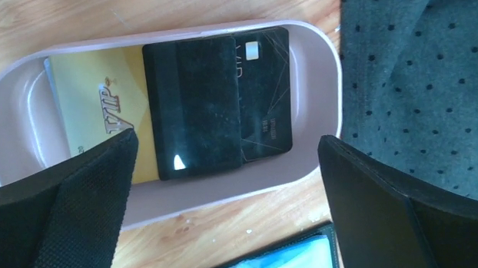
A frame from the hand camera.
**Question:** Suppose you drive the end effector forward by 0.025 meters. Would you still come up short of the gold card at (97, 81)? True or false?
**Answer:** true

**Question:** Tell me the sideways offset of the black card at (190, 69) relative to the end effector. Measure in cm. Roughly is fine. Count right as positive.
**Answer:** -2

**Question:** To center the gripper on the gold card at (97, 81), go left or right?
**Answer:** left

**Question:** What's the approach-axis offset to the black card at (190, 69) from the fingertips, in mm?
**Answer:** 54

